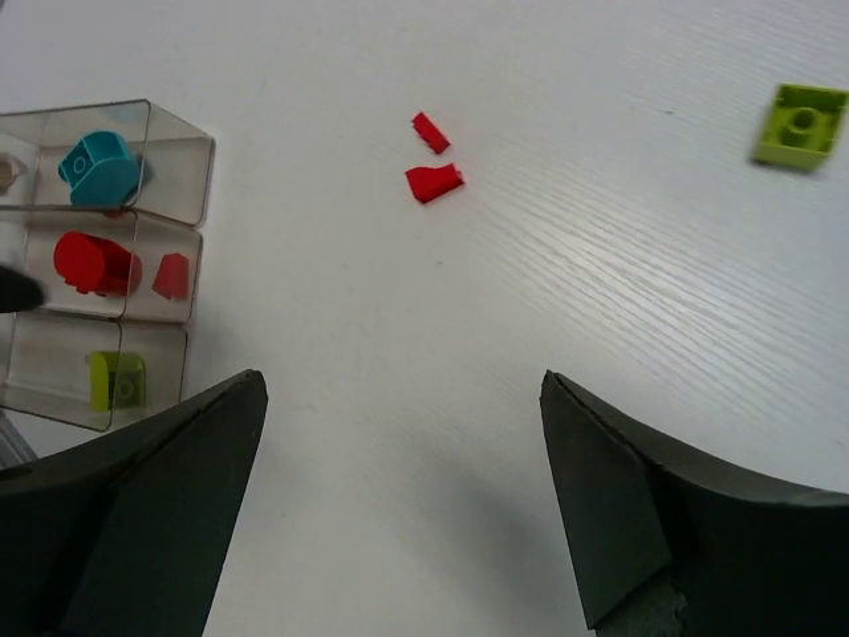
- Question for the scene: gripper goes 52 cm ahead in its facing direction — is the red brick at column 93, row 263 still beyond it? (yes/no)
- No
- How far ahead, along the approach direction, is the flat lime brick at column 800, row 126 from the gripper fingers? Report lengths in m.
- 0.159 m forward.
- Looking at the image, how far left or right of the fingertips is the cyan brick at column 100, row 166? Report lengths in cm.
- I'd say 25.0 cm to the left.
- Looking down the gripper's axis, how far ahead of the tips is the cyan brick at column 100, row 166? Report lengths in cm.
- About 26.8 cm.
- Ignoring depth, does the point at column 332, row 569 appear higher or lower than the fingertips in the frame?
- In the frame, the point at column 332, row 569 appears lower than the fingertips.
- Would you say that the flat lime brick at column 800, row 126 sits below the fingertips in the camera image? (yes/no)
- No.
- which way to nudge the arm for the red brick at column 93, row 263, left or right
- The answer is left.
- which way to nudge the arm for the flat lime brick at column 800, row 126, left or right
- Going by the photo, right.
